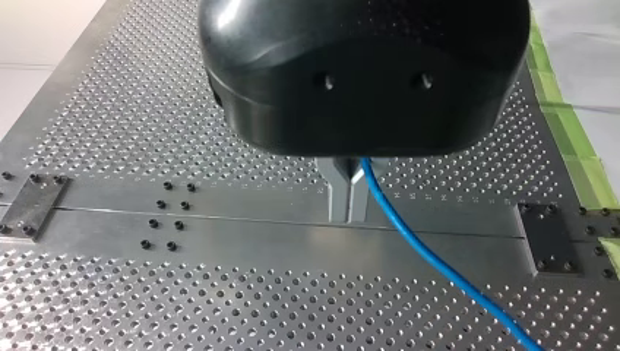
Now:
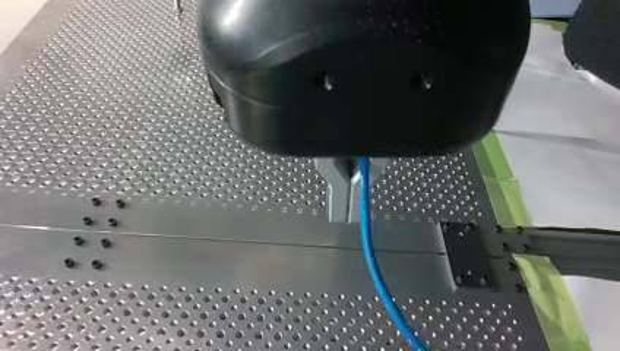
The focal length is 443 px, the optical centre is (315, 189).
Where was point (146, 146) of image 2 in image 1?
[212, 132]
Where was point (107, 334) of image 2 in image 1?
[184, 313]
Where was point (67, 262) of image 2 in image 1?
[144, 244]
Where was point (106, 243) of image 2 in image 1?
[179, 225]
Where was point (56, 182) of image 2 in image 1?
[129, 167]
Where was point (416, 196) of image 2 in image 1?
[489, 177]
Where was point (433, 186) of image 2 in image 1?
[508, 166]
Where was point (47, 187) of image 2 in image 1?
[121, 173]
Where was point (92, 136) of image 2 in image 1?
[161, 123]
